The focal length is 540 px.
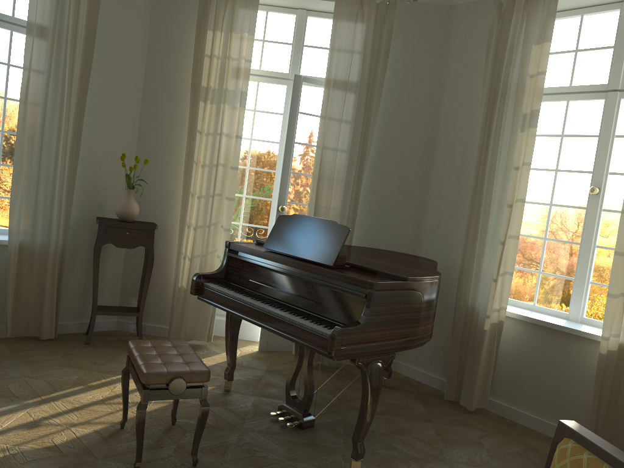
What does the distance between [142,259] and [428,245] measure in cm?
278

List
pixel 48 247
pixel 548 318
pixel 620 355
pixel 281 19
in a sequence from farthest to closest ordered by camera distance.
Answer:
pixel 281 19
pixel 48 247
pixel 548 318
pixel 620 355

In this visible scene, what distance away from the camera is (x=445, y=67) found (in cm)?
502

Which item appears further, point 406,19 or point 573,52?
point 406,19

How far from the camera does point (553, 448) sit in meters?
1.40

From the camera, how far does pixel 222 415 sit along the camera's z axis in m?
3.71

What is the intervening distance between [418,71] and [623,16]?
5.48 feet

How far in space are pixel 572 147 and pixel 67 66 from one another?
14.0 feet

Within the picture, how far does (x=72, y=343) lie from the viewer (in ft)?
15.6

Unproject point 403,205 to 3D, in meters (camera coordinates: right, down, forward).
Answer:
(0.87, -0.27, 5.15)

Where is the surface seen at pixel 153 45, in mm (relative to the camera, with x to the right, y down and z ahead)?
(-1514, -1805, 5173)

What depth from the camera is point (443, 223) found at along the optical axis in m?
4.95

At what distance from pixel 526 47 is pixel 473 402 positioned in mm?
2852

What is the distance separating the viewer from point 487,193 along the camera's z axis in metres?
4.45

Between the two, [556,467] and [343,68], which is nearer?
[556,467]

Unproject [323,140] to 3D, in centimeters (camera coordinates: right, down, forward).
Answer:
(11, -85, 490)

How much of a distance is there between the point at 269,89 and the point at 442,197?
6.67ft

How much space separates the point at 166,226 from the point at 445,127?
283 centimetres

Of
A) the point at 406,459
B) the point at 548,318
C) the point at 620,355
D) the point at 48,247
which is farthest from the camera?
the point at 48,247

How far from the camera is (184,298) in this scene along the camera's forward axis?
5.09 meters

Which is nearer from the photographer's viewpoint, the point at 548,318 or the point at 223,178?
the point at 548,318

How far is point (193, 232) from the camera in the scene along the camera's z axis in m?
5.05

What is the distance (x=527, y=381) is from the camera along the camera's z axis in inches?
169
